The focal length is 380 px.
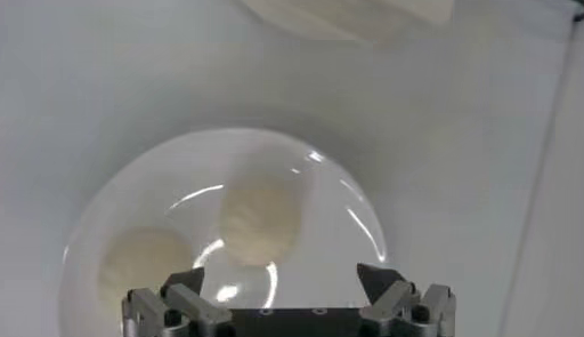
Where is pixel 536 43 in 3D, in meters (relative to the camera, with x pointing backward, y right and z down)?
(-0.455, 0.279, -0.141)

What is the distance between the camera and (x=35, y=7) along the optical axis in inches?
12.25

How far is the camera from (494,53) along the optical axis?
0.440m

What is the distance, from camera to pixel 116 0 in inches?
12.96

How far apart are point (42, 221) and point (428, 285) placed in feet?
1.289

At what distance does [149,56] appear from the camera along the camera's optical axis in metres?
0.337

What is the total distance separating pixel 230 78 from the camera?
359 millimetres

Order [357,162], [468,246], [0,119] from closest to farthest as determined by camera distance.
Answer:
[0,119] < [357,162] < [468,246]

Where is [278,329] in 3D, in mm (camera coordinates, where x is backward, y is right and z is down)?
(-148, -5, 64)

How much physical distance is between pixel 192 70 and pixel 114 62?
68mm

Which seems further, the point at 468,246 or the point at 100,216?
the point at 468,246

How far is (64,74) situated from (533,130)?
497 mm

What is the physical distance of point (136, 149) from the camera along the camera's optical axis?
0.335 meters

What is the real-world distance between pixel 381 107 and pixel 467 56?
0.387 feet

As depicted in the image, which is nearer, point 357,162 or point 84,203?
point 84,203

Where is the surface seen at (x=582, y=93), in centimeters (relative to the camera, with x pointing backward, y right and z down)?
(-45.4, 33.0, -8.5)

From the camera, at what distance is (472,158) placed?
0.434 m

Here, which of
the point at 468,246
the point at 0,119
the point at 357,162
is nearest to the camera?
the point at 0,119

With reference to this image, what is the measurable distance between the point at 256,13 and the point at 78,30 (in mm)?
160

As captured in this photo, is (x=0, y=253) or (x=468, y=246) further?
(x=468, y=246)

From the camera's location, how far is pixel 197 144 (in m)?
0.334

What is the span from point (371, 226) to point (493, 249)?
0.171 meters

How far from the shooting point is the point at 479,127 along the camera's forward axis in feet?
1.431
